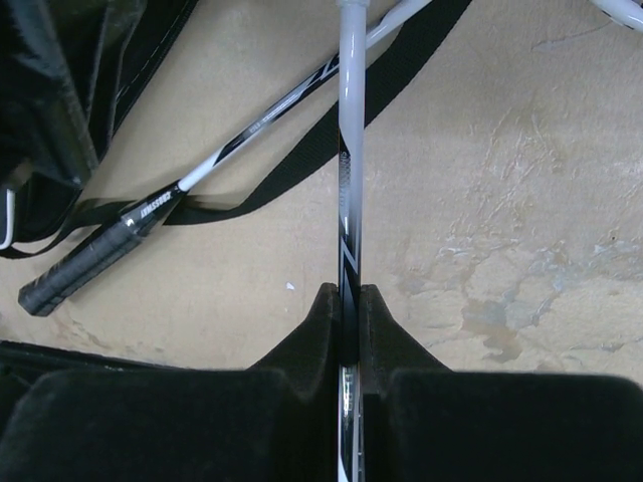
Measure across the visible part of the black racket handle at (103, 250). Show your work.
Physical span ≈ 2.3 cm
Endpoints: (91, 235), (113, 263)
Span in pixels = √((113 - 91)² + (263 - 235)²) = 36 px
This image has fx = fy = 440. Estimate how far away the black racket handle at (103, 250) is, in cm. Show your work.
Depth = focal length × physical span / span in pixels = 440 × 2.3 / 36 = 28.1 cm
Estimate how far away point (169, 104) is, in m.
0.24
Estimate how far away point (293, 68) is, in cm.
21.0
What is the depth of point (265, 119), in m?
0.23
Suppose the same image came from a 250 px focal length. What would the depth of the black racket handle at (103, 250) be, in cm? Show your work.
Depth = focal length × physical span / span in pixels = 250 × 2.3 / 36 = 16.0 cm
